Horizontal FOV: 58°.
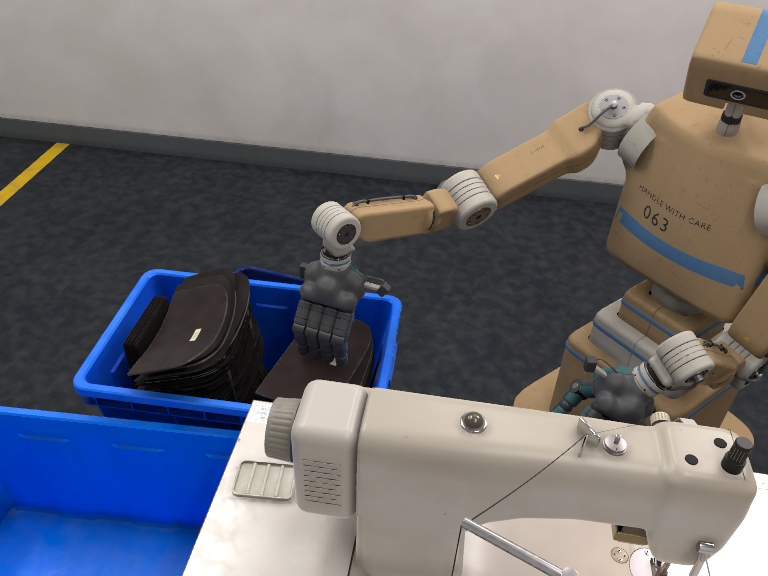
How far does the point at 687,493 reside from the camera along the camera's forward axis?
0.749 m

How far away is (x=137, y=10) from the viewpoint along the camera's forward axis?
293.8 cm

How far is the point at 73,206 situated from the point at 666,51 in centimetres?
251.7

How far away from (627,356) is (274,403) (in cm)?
105.8

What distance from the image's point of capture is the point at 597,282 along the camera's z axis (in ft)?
8.797

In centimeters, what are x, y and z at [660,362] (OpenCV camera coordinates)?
(48.3, 13.0, 120.9)

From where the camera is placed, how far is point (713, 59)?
1138 millimetres

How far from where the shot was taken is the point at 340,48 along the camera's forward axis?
9.527 feet

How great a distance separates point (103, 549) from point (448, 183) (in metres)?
1.059

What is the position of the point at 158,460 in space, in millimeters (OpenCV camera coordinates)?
(-451, 345, 1384)

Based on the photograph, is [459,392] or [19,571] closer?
[19,571]

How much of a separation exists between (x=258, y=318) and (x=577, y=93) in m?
1.854

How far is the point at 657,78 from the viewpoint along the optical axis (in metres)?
2.780

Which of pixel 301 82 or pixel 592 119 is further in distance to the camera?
pixel 301 82

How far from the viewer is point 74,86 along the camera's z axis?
3.208 m

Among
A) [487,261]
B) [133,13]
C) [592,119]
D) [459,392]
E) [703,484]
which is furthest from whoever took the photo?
[133,13]

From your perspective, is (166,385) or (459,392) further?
(459,392)

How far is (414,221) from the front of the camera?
1.392 meters

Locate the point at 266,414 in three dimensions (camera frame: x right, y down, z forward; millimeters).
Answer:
(-190, 205, 1120)

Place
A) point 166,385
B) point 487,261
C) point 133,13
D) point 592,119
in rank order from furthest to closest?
point 133,13 → point 487,261 → point 592,119 → point 166,385

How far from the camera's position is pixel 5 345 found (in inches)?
90.22

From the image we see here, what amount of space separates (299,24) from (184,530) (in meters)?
2.121

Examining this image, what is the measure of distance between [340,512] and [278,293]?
0.817 metres
